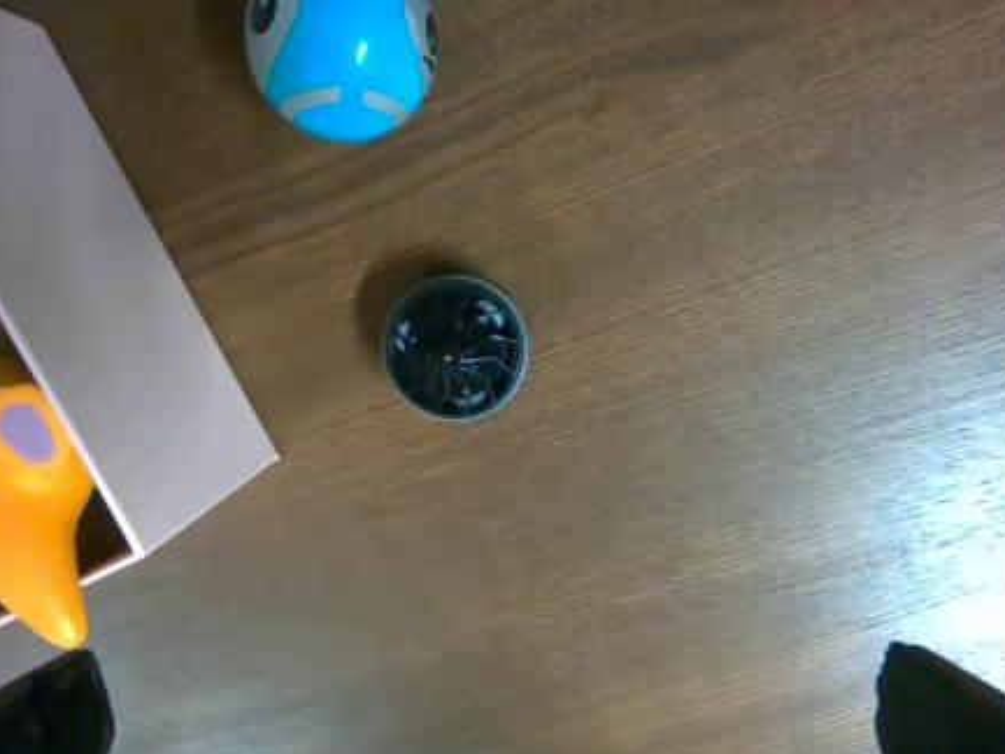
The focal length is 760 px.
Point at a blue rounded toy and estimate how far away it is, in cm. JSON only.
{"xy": [343, 54], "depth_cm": 21.9}
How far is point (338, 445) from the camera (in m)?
0.308
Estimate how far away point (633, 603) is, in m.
0.307
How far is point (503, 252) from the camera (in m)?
0.282
